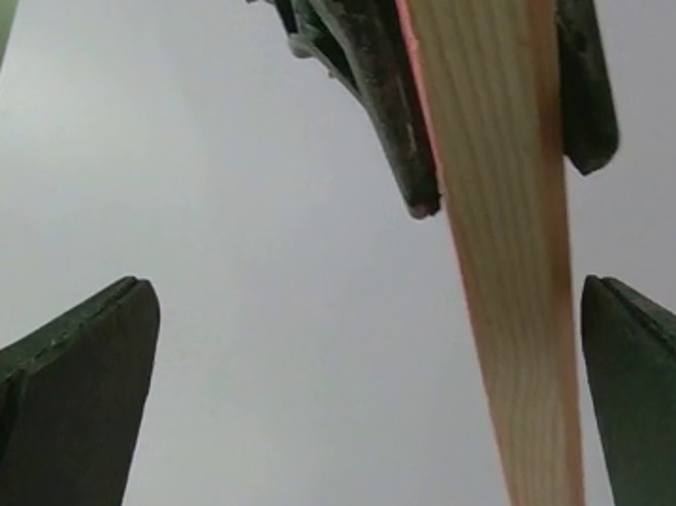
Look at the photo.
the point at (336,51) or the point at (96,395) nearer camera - the point at (96,395)
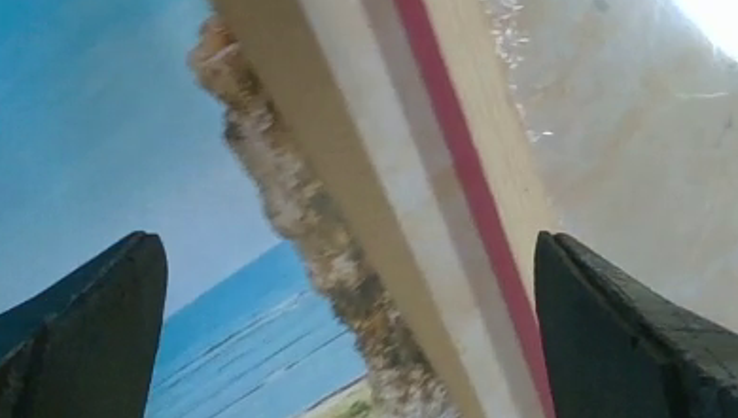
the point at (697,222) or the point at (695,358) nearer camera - the point at (695,358)
